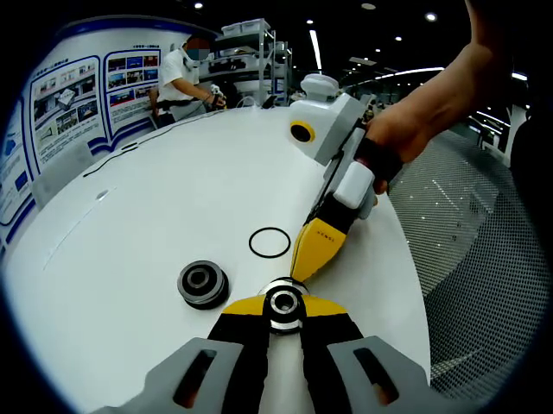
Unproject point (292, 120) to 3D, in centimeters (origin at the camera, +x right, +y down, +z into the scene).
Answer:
(1.2, -9.0, 16.3)

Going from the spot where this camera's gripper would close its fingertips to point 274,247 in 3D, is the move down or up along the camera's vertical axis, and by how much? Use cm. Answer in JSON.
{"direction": "up", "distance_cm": 2.2}

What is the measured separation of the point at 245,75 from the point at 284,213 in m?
2.678

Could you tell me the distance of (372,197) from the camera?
14.1 centimetres

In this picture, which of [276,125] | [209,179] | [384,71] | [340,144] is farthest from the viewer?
[384,71]

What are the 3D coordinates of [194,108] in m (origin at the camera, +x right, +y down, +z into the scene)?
(-0.739, -0.899, 1.277)

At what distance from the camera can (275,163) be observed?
0.359m

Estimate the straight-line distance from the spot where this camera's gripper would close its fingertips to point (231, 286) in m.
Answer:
0.057

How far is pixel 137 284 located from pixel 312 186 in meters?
0.273

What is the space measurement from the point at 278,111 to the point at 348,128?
3.686ft

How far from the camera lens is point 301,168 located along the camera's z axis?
0.339 metres

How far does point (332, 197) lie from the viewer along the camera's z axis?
129 mm

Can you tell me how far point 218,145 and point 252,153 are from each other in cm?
14.1

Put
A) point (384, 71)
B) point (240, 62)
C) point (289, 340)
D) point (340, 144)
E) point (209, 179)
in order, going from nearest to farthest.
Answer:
point (289, 340) → point (340, 144) → point (209, 179) → point (240, 62) → point (384, 71)

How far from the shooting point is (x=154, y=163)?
15.78 inches

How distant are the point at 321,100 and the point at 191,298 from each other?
0.695 ft

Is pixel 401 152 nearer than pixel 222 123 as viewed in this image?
Yes

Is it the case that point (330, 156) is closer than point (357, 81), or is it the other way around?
point (330, 156)

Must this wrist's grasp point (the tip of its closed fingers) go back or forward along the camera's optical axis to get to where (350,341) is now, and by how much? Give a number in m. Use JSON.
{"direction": "back", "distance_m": 0.063}

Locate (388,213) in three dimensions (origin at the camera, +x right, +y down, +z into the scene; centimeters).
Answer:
(15.7, 0.2, 23.2)

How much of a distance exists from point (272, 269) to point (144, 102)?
2.688m

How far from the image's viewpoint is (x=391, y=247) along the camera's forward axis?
7.13 inches

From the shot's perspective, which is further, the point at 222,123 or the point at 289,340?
the point at 222,123

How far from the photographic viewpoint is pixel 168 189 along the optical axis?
284 millimetres

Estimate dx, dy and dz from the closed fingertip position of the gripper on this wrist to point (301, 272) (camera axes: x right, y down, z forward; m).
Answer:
(0.012, -0.015, 0.012)

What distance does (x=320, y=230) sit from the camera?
12.5cm

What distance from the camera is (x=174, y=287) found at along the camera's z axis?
0.141 metres
